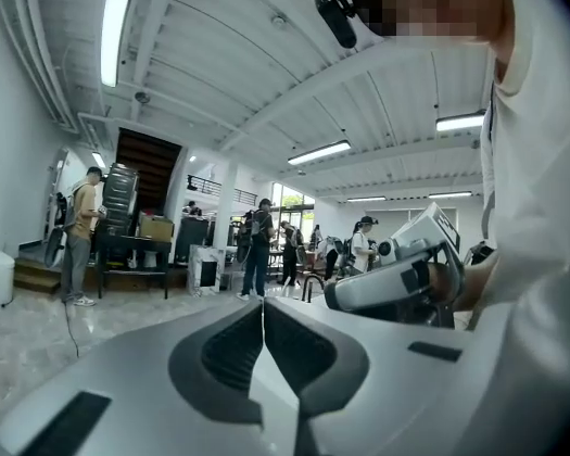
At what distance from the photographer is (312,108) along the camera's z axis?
195.1 centimetres

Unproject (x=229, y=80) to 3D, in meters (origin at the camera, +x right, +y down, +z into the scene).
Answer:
(-0.615, -1.780, 1.464)

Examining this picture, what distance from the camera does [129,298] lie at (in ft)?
5.174

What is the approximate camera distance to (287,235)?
3671 mm

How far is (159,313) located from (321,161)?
13.159 ft

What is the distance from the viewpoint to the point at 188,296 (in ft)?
7.260

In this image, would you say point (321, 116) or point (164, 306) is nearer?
point (164, 306)

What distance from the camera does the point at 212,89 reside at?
1.571 metres

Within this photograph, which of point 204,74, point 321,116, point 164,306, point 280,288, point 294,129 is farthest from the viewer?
point 280,288

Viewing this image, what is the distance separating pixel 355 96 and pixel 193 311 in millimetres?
3451

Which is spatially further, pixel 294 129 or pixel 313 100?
pixel 294 129

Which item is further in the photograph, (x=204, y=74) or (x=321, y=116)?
(x=321, y=116)

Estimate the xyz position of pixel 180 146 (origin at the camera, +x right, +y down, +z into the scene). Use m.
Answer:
(-2.131, -1.706, 2.732)

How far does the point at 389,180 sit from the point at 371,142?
2.010 meters

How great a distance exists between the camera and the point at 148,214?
225.0cm

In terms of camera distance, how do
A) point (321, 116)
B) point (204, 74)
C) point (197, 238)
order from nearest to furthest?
point (204, 74) < point (321, 116) < point (197, 238)

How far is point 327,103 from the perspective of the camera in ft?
6.025

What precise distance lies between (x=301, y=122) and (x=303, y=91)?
2.558 feet

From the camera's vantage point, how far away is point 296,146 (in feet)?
9.896

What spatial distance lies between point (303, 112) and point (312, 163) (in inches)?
66.31

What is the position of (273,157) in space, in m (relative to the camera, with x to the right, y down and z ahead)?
(-0.252, -1.622, 3.580)

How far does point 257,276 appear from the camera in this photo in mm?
2619

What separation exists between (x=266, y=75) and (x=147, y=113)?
211.8 cm
